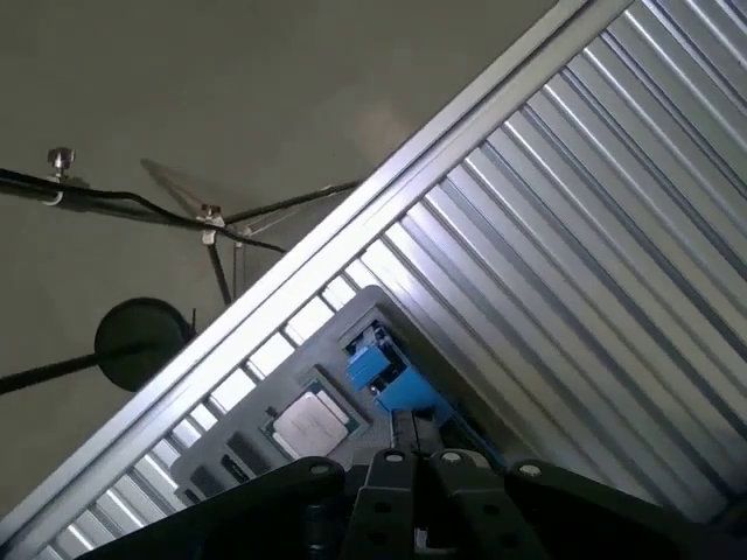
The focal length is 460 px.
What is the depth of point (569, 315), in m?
0.339
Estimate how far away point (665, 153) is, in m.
0.340
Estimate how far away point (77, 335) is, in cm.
113.4
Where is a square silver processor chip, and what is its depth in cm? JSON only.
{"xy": [307, 428], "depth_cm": 31.7}
